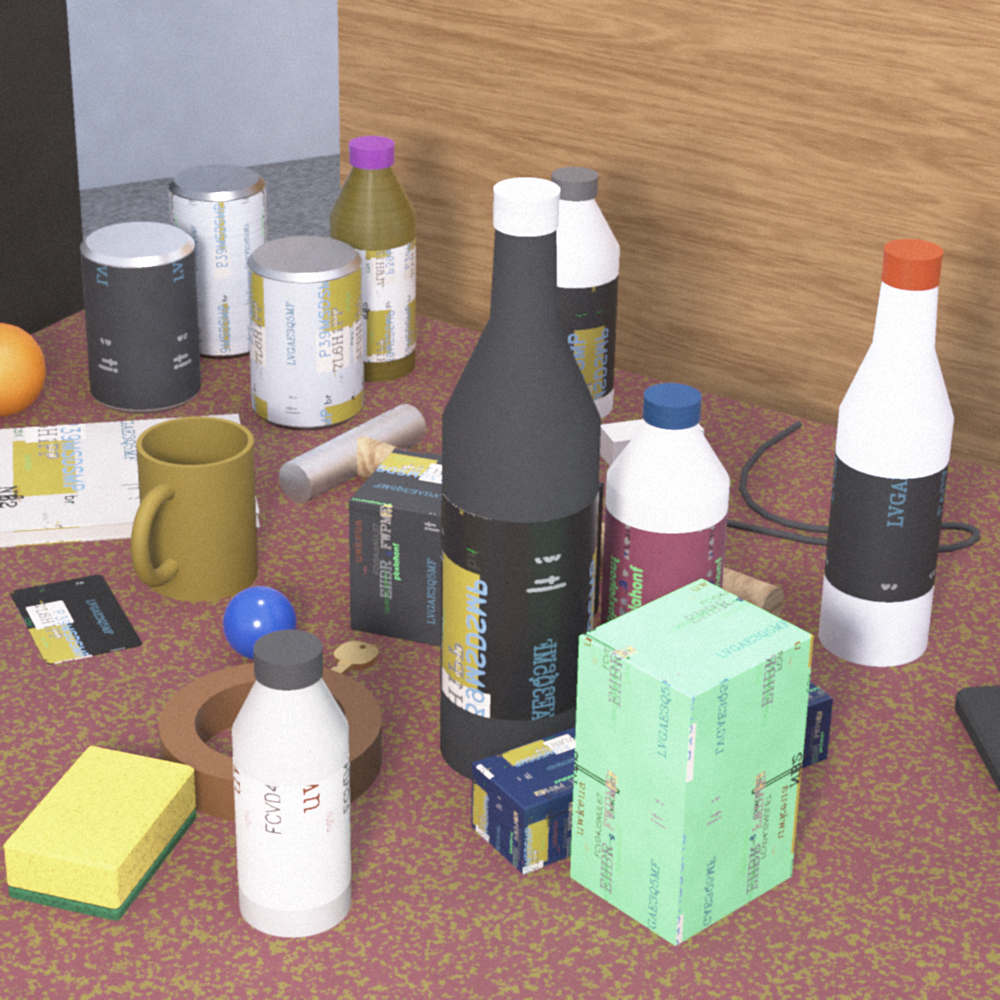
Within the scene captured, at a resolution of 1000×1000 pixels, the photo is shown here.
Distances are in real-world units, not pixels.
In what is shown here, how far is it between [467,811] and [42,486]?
16.36 inches

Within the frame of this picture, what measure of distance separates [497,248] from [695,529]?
22.0cm

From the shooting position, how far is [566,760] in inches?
43.90

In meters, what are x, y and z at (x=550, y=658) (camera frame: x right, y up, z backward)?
(0.025, -0.077, -1.130)

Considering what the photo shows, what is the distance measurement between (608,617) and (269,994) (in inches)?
12.58

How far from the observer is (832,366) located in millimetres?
1766

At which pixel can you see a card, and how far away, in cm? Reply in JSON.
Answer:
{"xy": [75, 619], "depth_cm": 129.9}

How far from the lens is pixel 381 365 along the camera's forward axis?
5.201ft

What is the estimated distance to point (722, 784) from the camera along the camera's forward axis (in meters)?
1.030

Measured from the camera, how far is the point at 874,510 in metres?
1.229

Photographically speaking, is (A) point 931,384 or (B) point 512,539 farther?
(A) point 931,384

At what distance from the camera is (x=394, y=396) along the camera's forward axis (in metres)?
1.570

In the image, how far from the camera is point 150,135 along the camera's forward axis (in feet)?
15.248

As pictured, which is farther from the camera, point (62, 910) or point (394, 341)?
point (394, 341)

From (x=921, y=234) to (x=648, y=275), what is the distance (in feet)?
0.774

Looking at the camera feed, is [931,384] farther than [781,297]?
No

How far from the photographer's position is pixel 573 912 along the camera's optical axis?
1073 millimetres

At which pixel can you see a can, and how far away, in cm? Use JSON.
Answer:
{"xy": [221, 248], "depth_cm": 157.8}

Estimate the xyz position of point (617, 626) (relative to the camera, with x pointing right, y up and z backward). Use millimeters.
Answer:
(53, -57, -1041)
